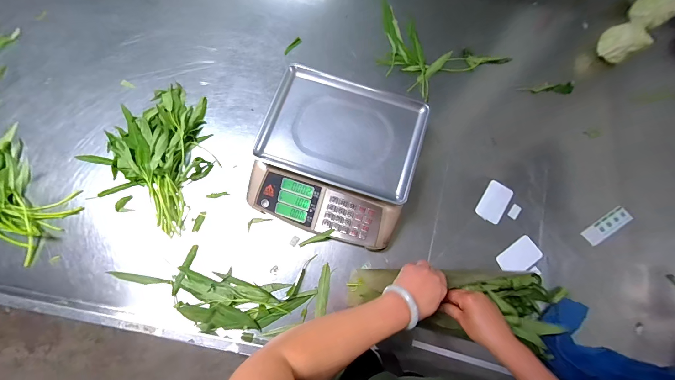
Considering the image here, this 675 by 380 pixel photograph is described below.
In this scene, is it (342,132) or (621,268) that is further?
(621,268)

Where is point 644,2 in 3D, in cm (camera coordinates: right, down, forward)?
(76.7, -46.7, 71.1)

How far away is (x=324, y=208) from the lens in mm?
630

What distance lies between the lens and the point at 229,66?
2.536 ft

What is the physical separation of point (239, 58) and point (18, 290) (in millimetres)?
726

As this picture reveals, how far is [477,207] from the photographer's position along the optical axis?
2.320 ft

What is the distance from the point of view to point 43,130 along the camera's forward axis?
70.9cm

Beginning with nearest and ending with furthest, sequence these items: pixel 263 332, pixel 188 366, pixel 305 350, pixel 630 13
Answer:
pixel 305 350 → pixel 263 332 → pixel 630 13 → pixel 188 366

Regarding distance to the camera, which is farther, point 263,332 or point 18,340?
point 18,340

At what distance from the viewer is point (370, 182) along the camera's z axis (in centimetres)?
59.8

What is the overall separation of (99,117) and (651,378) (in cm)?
136.1

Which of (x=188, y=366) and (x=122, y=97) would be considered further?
(x=188, y=366)

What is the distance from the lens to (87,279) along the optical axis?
62.8 centimetres

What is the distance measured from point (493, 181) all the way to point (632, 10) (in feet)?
1.90

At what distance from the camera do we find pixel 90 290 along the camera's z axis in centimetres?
62.2

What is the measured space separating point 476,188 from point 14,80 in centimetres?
121.9

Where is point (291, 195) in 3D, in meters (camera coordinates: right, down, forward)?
(-0.103, 0.012, 0.637)

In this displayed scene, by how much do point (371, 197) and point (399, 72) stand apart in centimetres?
38.6

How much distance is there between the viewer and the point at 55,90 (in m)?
0.73

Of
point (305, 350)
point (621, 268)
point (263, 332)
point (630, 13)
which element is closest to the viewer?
point (305, 350)

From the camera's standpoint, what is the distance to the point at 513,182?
32.25 inches

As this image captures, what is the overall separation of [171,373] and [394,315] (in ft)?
4.14

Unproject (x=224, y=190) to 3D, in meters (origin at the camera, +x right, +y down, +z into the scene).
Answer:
(-0.270, 0.002, 0.683)
